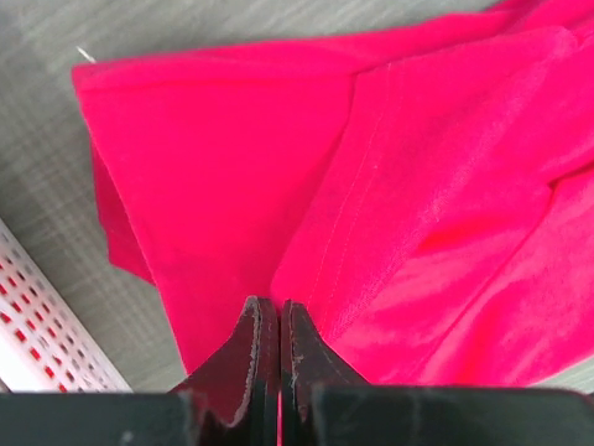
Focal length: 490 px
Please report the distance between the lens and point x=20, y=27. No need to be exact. 25cm
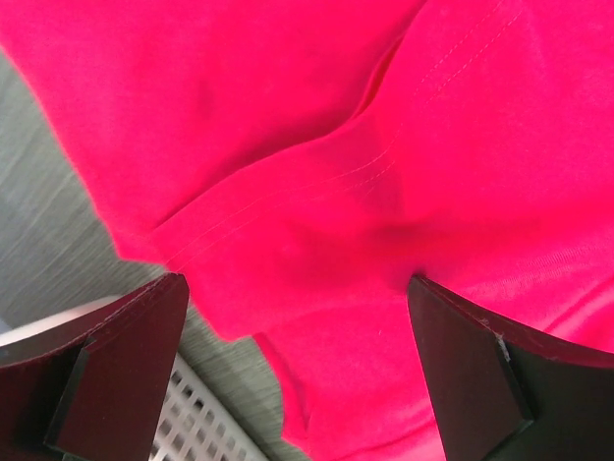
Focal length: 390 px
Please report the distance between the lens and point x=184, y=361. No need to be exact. 23cm
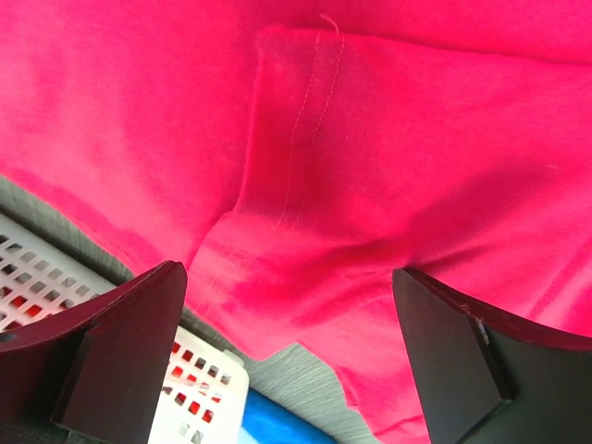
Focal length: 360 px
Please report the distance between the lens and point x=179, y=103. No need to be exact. 13cm
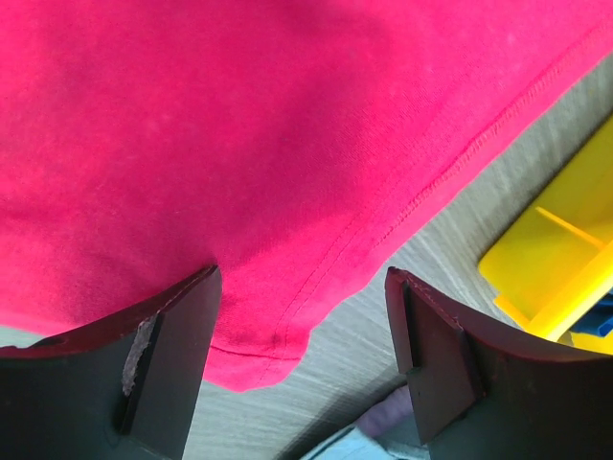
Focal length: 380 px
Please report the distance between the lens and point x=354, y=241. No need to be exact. 16cm
